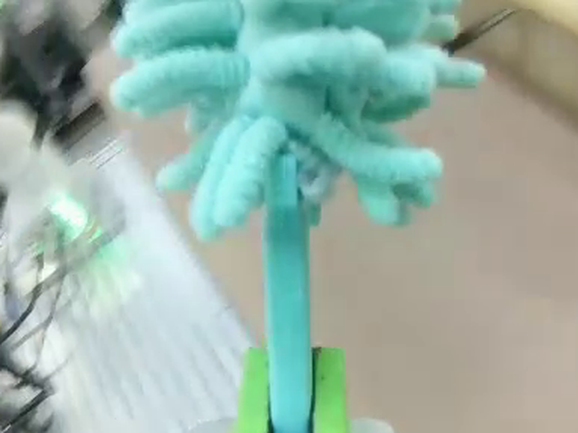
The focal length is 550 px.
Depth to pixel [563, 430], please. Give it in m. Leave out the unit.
0.430
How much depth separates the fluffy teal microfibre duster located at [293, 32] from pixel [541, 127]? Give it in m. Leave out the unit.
0.527
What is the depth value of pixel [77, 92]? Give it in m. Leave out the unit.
2.416
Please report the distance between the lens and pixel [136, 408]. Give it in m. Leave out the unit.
0.740
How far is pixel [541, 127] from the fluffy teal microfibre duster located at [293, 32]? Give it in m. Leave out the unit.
0.617
